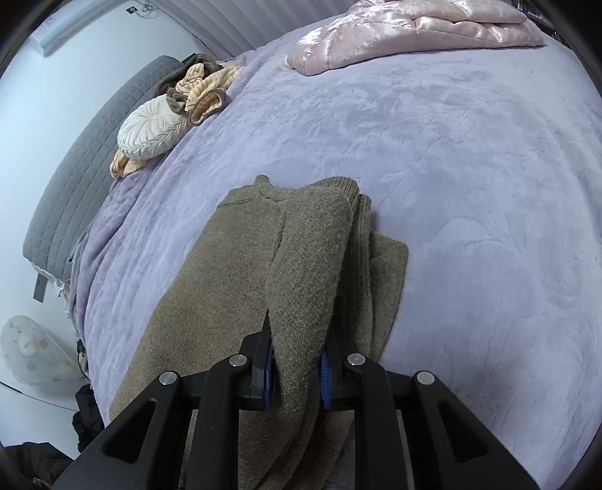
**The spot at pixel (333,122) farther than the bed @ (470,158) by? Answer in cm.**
Around 9.8 centimeters.

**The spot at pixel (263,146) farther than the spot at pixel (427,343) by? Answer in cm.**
Around 18.0 centimeters.

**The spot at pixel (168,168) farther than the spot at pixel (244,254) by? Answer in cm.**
Around 41.2 centimeters.

